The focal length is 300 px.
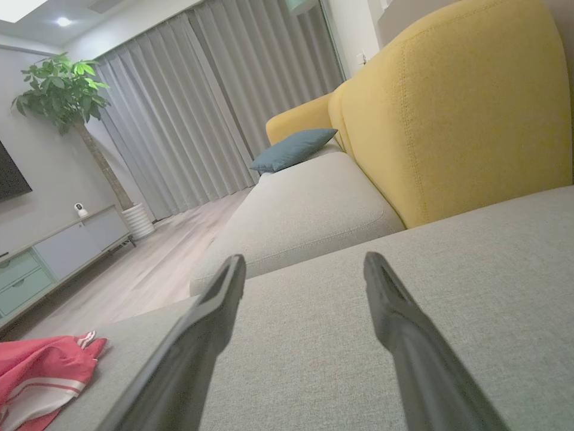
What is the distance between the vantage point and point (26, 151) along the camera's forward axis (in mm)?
2803

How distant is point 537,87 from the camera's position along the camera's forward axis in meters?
0.477

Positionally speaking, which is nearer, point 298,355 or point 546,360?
point 546,360

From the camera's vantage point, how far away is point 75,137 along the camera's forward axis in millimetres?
3410

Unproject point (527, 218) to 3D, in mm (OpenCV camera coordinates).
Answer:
(319, 3, 372)

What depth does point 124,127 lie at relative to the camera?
3941mm

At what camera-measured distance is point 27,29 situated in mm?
3161

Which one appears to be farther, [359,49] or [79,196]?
[79,196]

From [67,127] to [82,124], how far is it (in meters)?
0.154

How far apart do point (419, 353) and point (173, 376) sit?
0.057 m

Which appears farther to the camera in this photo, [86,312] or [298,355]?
[86,312]

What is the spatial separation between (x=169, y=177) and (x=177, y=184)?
0.130 m

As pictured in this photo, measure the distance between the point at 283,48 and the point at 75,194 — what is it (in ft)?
9.086

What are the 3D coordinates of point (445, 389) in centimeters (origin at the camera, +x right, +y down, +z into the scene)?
(3.3, 3.6, 5.6)

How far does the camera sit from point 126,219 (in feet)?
10.847

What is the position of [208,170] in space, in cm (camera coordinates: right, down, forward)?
(-103.4, -58.5, 402.1)

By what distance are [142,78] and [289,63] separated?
1.794 metres

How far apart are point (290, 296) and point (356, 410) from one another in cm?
19.3

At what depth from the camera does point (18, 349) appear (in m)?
0.434

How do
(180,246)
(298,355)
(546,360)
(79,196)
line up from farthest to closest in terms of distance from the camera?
(79,196) > (180,246) > (298,355) > (546,360)

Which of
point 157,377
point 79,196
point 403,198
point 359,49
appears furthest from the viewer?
point 79,196

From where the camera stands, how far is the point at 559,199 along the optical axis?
39.5 centimetres

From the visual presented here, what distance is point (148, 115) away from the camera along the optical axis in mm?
3875
